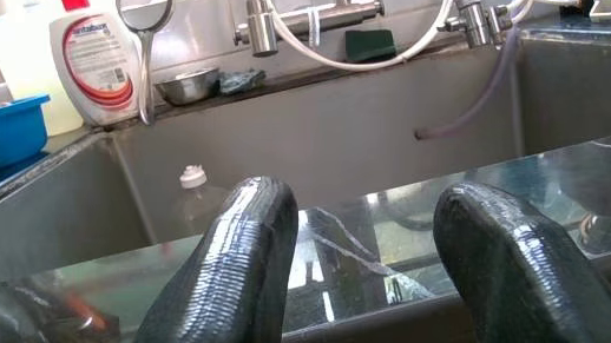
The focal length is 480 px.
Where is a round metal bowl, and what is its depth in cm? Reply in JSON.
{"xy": [185, 90], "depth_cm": 57.1}
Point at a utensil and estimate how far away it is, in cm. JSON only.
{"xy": [143, 19], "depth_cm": 58.3}
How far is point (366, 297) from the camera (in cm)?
13.4
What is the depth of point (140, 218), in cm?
59.7
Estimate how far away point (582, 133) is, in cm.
48.1
